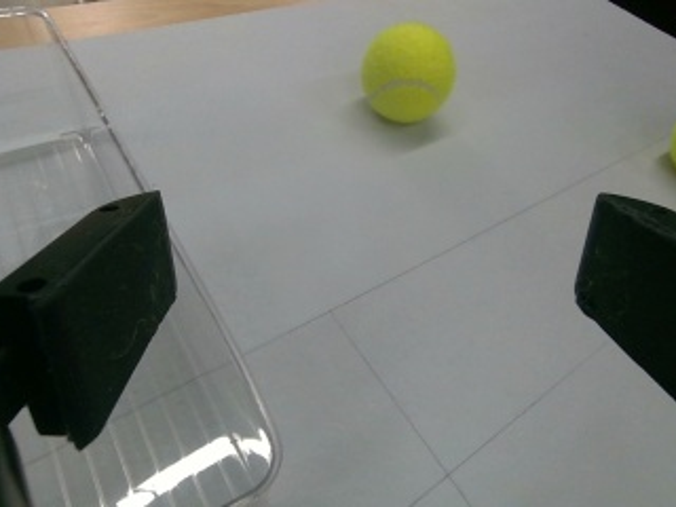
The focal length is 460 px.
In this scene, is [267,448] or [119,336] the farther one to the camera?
[267,448]

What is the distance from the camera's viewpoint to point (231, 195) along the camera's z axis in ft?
0.89

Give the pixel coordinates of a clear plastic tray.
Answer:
[248,421]

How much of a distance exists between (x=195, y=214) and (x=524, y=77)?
32.6cm

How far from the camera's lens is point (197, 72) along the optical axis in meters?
0.34

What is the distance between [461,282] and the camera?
25.6cm

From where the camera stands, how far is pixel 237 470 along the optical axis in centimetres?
17.9

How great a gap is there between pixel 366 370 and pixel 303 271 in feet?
0.21

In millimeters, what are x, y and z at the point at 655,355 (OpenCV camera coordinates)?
(55, 18, 77)

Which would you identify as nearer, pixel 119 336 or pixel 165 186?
pixel 119 336

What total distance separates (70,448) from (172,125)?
20.1 centimetres

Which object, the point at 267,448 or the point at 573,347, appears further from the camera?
the point at 573,347

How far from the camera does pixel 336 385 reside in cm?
20.8

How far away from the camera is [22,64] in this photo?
1.050 ft

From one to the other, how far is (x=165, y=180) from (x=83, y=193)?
0.144 feet

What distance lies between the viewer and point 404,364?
8.65 inches

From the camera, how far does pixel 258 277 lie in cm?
23.8

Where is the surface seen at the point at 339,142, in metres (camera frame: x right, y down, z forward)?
(0.001, -0.076, 0.316)
